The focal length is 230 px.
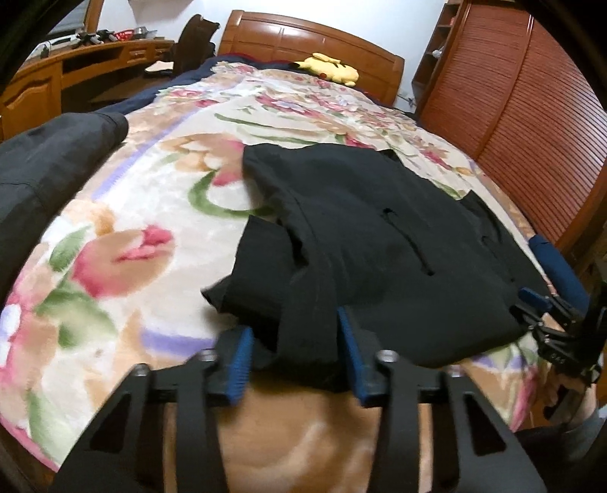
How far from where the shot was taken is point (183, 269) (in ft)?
0.484

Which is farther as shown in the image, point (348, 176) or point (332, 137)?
point (332, 137)

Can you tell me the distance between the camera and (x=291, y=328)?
9.8 centimetres

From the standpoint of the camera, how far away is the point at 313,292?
4.32 inches

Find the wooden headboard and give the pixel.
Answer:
[311, 38]

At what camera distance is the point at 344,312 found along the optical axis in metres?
0.108

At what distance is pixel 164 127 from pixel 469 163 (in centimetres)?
101.0

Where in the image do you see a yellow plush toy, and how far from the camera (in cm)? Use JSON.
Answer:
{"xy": [330, 68], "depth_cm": 119.8}

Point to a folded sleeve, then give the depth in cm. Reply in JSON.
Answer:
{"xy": [258, 273], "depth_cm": 10.8}

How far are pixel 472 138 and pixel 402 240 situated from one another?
1308 mm

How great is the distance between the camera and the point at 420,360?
11.9cm

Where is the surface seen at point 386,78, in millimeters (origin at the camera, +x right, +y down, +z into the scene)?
(710, -1407, 1382)

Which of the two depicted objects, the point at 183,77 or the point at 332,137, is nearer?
the point at 332,137

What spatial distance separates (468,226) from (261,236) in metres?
0.296

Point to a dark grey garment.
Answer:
(49,163)

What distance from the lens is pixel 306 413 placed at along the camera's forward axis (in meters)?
0.097

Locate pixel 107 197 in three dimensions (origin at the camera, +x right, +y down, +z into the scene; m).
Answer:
(-0.187, -0.057, 0.171)

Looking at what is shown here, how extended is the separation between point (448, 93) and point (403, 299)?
1713 millimetres

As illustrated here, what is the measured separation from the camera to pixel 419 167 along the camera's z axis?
52.1 centimetres

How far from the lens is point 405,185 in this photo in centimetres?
26.2

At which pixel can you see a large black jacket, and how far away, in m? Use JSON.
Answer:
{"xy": [379, 243], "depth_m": 0.171}

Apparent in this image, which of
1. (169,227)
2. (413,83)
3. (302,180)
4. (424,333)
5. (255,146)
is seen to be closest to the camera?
(424,333)
